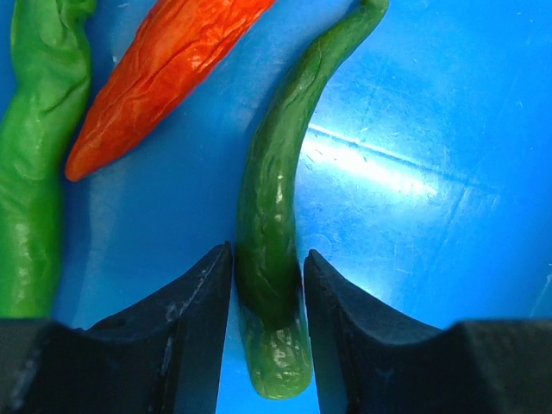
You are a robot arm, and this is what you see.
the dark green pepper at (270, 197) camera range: 12.7 cm
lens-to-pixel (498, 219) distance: 16.9 cm
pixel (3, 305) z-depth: 13.0 cm
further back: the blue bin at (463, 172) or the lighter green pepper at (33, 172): the blue bin
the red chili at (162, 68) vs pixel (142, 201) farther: pixel (142, 201)
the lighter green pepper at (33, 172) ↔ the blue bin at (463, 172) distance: 16.6 cm
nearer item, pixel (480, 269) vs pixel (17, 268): pixel (17, 268)
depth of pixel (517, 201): 16.8 cm
